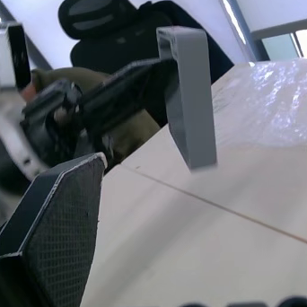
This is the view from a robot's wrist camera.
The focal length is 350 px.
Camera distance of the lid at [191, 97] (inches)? 7.6
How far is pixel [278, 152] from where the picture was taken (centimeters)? 47.2
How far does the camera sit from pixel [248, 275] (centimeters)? 34.0
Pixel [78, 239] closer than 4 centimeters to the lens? No.
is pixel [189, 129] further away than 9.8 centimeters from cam Yes.
